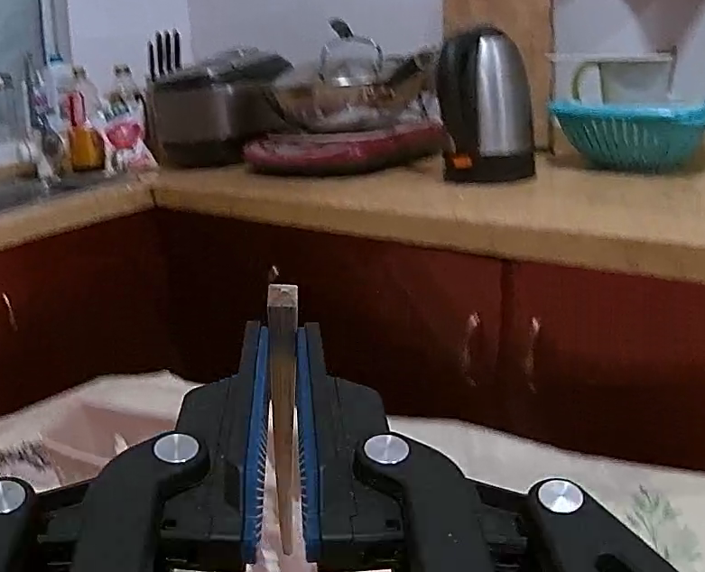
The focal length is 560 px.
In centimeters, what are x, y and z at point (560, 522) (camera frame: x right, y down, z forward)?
(3.0, 3.4, 7.0)

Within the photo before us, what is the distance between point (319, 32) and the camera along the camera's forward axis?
1340mm

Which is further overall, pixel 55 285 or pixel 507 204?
pixel 55 285

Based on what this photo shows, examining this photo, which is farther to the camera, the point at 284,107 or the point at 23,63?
the point at 23,63

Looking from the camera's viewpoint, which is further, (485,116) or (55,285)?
(55,285)

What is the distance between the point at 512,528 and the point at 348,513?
0.025 m

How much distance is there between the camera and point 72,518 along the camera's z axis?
0.070 m

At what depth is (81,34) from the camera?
134.7 centimetres

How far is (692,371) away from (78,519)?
0.636 meters

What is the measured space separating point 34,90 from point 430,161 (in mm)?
1030

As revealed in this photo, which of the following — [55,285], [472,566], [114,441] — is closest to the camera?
[472,566]

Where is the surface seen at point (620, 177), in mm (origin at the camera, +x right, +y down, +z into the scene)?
(417, -152, 778)

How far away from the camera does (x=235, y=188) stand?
0.930 metres

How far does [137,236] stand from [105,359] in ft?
0.834

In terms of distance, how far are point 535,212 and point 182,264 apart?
0.691 meters

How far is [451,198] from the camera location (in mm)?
745

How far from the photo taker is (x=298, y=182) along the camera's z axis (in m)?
0.919

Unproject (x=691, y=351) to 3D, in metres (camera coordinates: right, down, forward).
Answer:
(0.376, 0.085, 0.534)

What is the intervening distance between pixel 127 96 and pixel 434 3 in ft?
2.604

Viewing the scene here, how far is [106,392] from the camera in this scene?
0.706 metres

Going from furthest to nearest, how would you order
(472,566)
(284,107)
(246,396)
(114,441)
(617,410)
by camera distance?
(284,107) > (617,410) > (114,441) > (246,396) > (472,566)

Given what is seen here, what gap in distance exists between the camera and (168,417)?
0.375m

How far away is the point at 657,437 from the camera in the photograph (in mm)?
588
